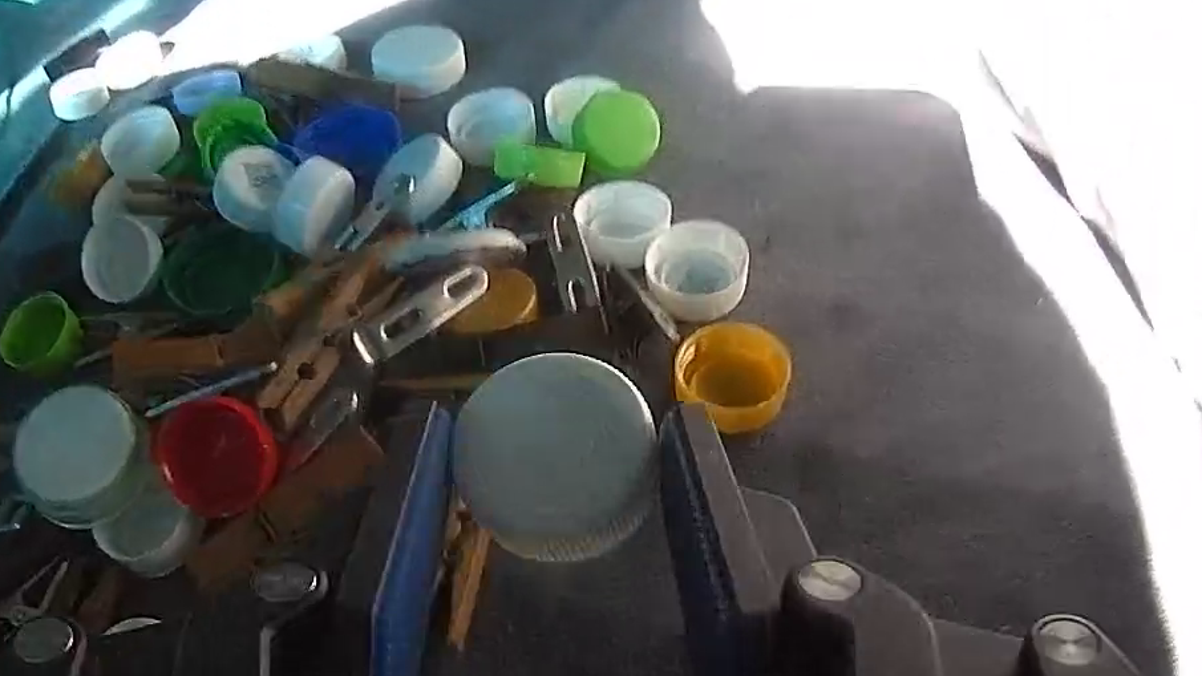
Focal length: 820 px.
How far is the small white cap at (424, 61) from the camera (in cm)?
34.9
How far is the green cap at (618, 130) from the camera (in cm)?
28.6
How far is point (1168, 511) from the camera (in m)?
0.156
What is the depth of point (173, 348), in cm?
21.0
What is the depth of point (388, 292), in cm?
22.9
